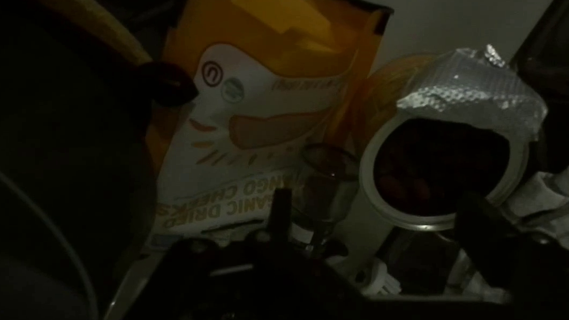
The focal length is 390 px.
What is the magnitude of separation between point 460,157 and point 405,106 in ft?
0.216

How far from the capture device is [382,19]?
0.700 ft

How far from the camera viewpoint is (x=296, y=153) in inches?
9.82

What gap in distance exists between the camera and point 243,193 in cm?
25.6

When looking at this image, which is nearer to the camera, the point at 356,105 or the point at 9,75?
the point at 9,75

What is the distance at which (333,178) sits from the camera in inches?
9.81

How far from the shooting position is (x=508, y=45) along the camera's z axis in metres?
0.226

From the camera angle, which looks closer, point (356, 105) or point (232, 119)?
point (232, 119)

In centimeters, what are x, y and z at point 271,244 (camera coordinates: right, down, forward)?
(-0.4, 2.5, 11.7)

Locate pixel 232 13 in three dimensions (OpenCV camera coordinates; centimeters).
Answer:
(-2.0, -5.8, 15.8)

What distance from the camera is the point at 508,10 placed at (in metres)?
0.215

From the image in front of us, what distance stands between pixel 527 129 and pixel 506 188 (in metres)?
0.037

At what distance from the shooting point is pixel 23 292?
0.767 ft

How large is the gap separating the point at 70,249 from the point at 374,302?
98 millimetres

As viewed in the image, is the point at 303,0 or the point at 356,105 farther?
the point at 356,105

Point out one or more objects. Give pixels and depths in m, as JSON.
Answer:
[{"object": "opened can", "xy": [367, 172], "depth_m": 0.205}, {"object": "orange dried-mango pouch", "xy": [274, 109], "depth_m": 0.186}]

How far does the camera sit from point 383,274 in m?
0.293

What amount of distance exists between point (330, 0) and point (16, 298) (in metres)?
0.244
